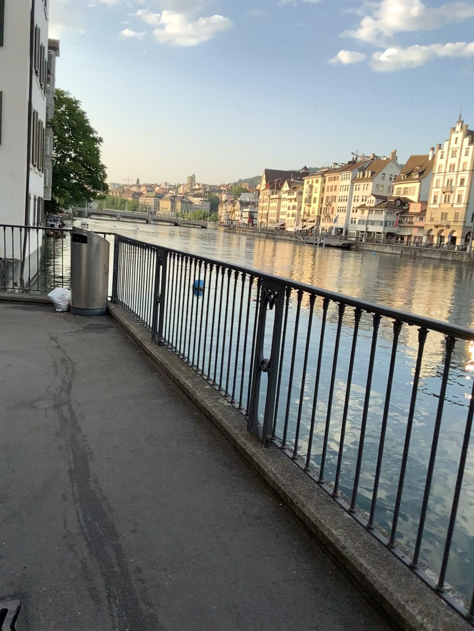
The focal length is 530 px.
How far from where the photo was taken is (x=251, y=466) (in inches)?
119

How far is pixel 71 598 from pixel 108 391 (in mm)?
2292

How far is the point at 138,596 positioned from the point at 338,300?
57.8 inches

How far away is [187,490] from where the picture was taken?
2.79 meters

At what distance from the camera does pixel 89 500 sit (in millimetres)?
2619

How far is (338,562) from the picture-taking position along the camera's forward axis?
7.40 ft

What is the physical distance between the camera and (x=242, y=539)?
7.86 feet

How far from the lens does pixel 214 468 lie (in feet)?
10.0

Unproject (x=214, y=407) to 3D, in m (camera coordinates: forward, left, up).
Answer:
(3.64, 0.16, -0.65)

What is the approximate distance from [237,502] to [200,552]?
0.45m

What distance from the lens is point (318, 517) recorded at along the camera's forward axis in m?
2.38

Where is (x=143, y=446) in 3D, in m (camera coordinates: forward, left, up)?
(3.28, 0.59, -0.83)

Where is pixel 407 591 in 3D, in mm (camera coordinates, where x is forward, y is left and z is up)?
(1938, -624, -1026)

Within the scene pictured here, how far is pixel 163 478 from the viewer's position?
9.51 feet

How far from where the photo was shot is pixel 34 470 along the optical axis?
2.86m
